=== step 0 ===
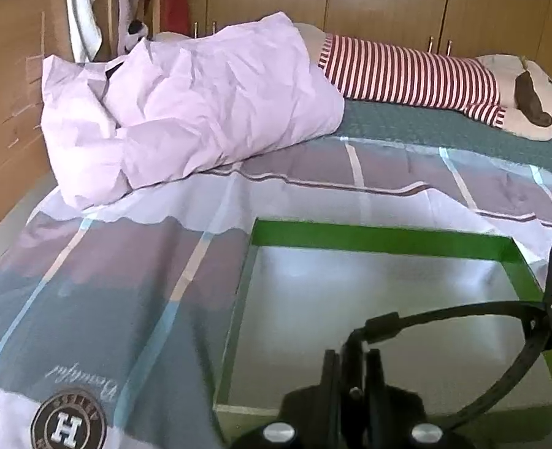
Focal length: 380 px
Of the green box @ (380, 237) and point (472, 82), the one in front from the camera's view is the green box @ (380, 237).
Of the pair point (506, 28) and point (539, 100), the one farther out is point (506, 28).
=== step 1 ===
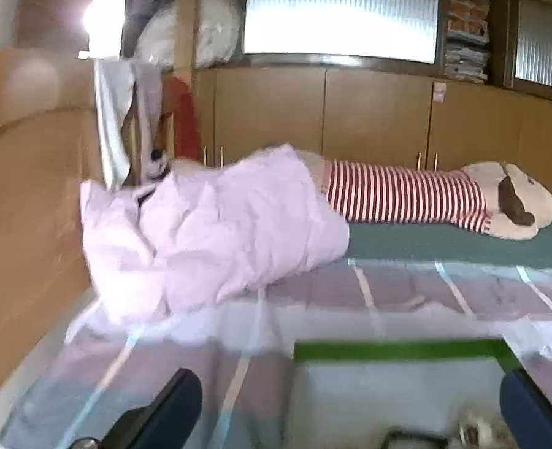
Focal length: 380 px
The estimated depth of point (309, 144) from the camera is 1.290 m.
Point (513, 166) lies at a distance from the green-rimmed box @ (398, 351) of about 0.953 m.
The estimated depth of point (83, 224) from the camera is 0.640 m.
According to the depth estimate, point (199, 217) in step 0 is 0.497 m from the camera.
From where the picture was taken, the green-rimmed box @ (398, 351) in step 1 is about 0.424 m away.
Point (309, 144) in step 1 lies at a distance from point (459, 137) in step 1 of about 0.544 m.
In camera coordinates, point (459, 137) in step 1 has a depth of 1.231 m.
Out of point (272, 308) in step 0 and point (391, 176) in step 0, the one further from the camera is point (391, 176) in step 0.
